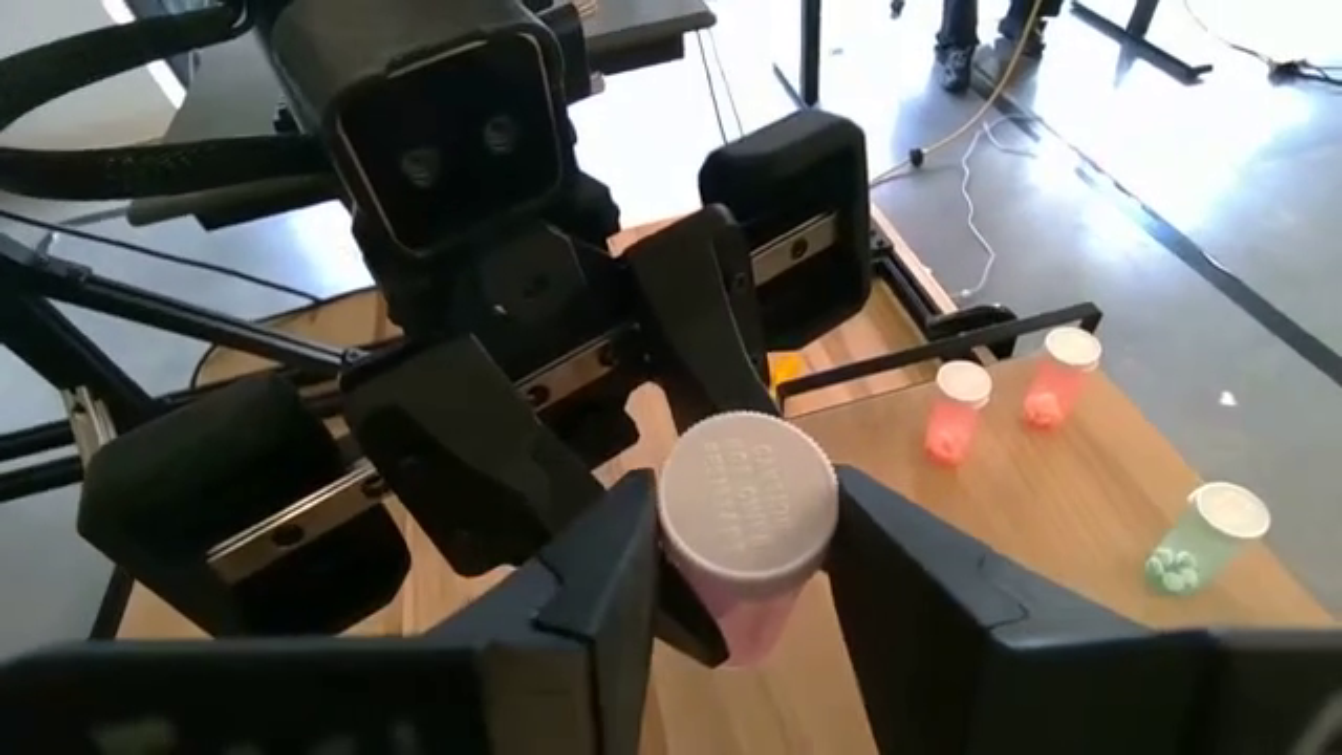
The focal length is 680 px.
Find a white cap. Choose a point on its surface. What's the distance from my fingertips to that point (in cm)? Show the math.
Where the fingertips would meet: pixel (750, 494), depth ≈ 10.9 cm
White cap: pixel (747, 489), depth ≈ 9.8 cm
Ahead = object depth - fingertip depth = 9.8 - 10.9 = -1.1 cm
Right of the fingertips ≈ -0.2 cm
Down from the fingertips ≈ -0.3 cm
Total distance = √(ahead² + right² + down²) = √((-1.1)² + (-0.2)² + (-0.3)²) = 1.2 cm
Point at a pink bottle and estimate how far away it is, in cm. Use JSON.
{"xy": [1070, 359], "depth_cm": 34.4}
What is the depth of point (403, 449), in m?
0.135
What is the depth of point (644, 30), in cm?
86.2
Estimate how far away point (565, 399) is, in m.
0.161
